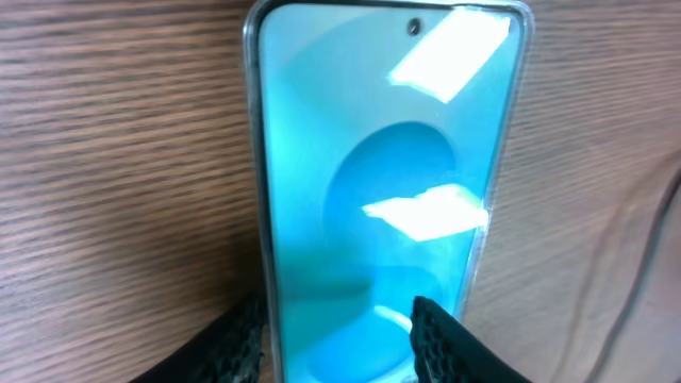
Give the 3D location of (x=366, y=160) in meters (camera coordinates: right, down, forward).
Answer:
(0.006, -0.008, 0.082)

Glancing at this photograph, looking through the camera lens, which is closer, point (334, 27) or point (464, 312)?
point (334, 27)

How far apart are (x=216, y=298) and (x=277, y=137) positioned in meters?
0.048

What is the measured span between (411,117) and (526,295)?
13.5 centimetres

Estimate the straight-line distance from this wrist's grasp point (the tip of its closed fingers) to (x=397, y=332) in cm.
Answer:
3.2

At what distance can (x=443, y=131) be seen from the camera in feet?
0.289

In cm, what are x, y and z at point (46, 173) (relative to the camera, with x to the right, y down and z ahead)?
(-5.5, -0.4, 6.4)

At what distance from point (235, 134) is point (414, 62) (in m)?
0.043

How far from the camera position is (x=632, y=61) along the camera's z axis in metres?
0.130

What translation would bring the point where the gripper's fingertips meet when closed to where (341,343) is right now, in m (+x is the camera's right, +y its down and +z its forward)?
(0.001, 0.013, 0.012)

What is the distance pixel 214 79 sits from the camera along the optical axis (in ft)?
0.228

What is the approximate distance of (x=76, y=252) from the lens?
71 mm

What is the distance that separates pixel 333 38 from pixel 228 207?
0.147 ft

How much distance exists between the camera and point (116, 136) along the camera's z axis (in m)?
0.066

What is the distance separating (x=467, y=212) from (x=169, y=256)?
0.084 meters

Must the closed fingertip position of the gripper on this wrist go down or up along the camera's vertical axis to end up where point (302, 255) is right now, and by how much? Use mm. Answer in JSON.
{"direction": "up", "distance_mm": 18}

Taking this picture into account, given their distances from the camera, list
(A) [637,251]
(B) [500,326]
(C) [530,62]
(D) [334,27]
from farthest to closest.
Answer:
(A) [637,251]
(B) [500,326]
(C) [530,62]
(D) [334,27]

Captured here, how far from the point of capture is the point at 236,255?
0.291ft

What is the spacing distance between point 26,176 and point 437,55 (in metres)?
0.086

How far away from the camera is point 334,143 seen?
77mm

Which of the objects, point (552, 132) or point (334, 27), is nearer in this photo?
point (334, 27)

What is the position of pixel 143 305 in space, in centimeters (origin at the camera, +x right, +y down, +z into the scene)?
(-4.8, 2.7, 8.3)

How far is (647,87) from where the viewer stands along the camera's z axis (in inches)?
5.60

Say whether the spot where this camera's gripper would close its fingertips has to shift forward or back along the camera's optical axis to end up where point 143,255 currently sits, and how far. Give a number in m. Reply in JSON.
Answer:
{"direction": "back", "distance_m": 0.017}

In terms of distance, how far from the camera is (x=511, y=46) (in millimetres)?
86

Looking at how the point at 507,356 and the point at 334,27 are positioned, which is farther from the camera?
the point at 507,356

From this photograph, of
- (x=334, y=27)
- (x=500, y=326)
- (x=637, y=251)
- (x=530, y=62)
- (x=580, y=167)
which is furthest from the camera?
(x=637, y=251)
